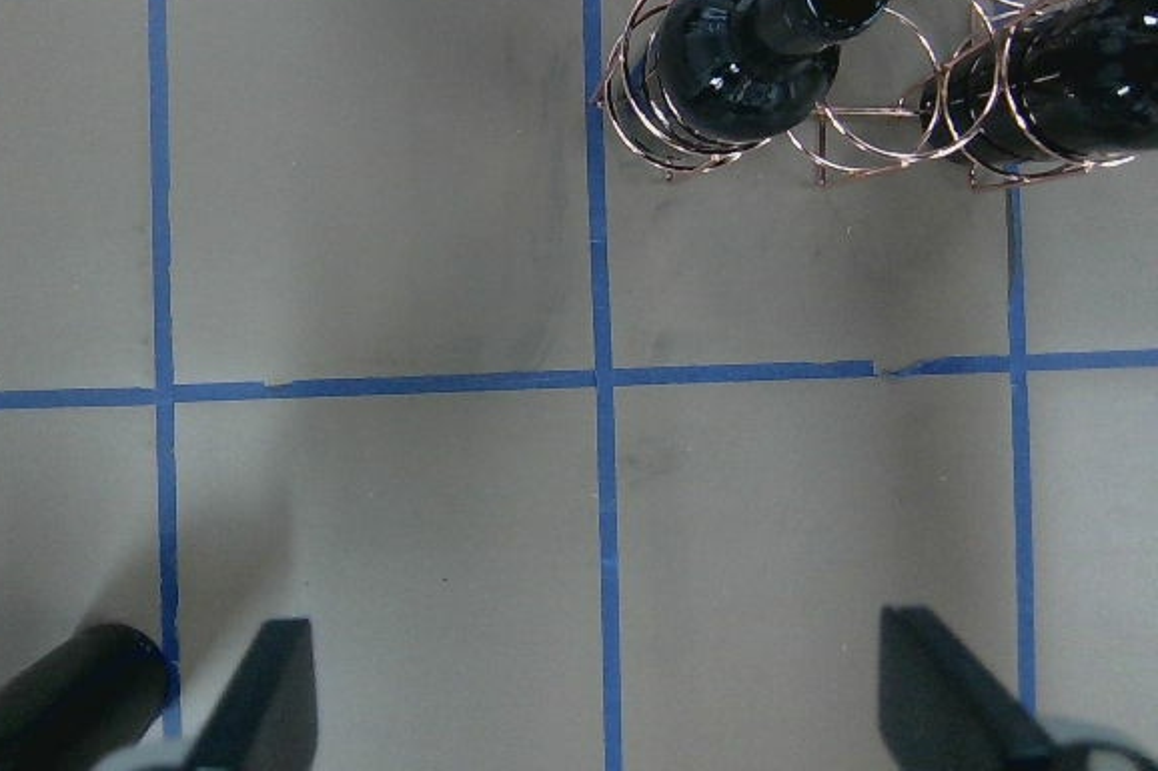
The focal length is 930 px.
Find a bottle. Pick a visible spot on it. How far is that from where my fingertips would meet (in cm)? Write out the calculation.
Where the fingertips would meet: at (591, 632), depth: about 16.0 cm
Bottle: at (1084, 61), depth: about 37.8 cm
Ahead = object depth - fingertip depth = 37.8 - 16.0 = 21.8 cm
Right of the fingertips: about 21.7 cm
Down from the fingertips: about -15.2 cm
Distance = sqrt(ahead^2 + right^2 + down^2) = sqrt(21.8^2 + 21.7^2 + (-15.2)^2) = 34.3 cm
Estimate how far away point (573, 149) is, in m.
0.522
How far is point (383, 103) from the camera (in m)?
0.519
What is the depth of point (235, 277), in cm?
51.5
